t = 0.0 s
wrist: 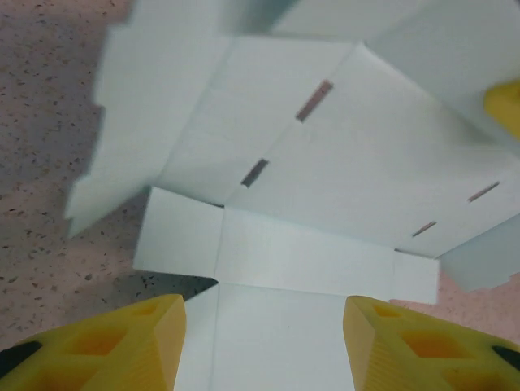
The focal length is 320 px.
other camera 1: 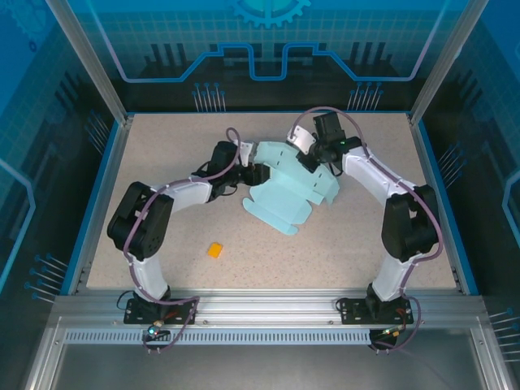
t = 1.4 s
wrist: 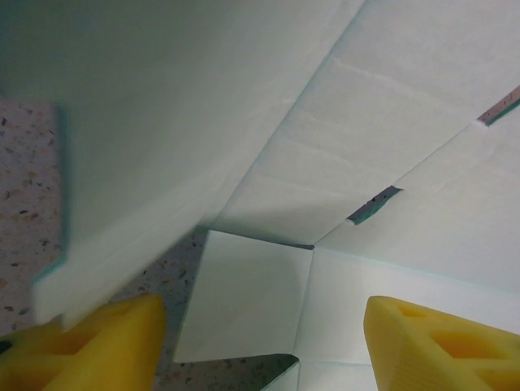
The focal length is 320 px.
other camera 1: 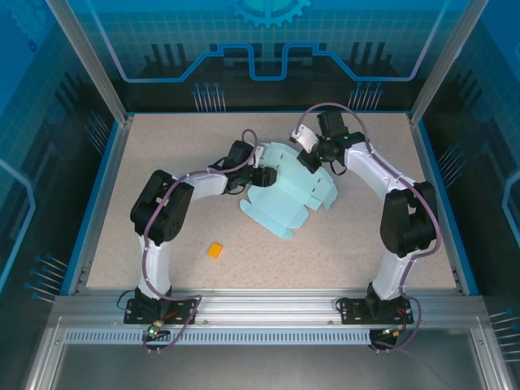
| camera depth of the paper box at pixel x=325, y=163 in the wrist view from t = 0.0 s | 0.156m. |
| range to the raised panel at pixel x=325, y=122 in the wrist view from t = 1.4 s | 0.065m. |
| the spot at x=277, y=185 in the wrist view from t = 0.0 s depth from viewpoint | 0.164m. |
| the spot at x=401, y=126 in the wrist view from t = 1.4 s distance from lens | 0.069m. |
